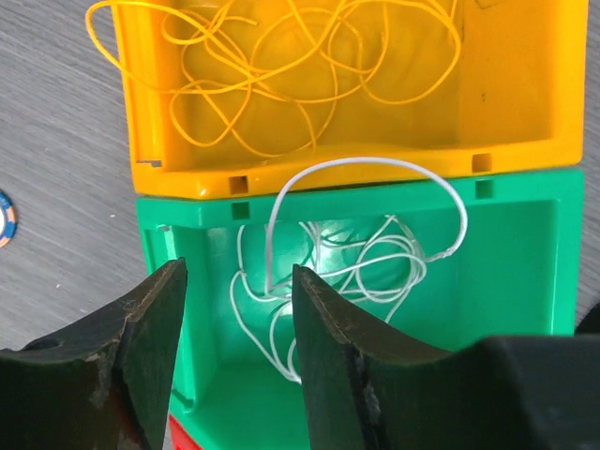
| the yellow bin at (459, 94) lateral position vs fingertips | 4 inches right. |
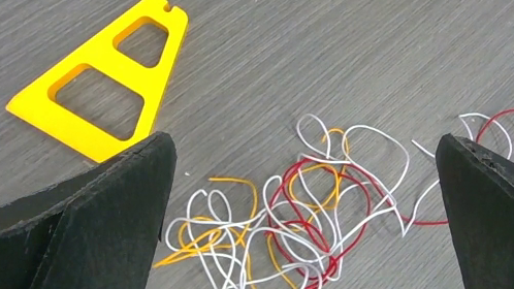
| the yellow triangle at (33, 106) lateral position vs fingertips | 8 inches left. |
